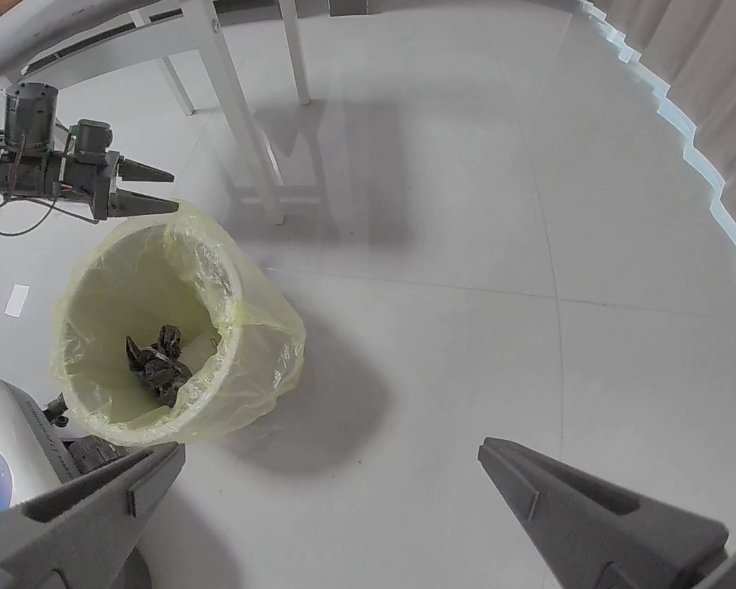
Prompt: If you measured from the camera, would the spot at pixel <228, 575> or the spot at pixel <73, 301> be closer?
Response: the spot at pixel <73, 301>

Prompt: Please tell me whether the spot at pixel <231, 148> or the spot at pixel <407, 567> is farther from the camera.
Response: the spot at pixel <231, 148>

Prompt: Please report the distance between the lens and the spot at pixel <515, 377>. Roughly is fine.
Response: 48 cm

Prompt: How far away does the spot at pixel <313, 291> sit from the point where this was shot? Roughly is fine.
Response: 53 cm

Prompt: the depth at the spot at pixel <596, 340>? Roughly is fine.
Response: 50 cm

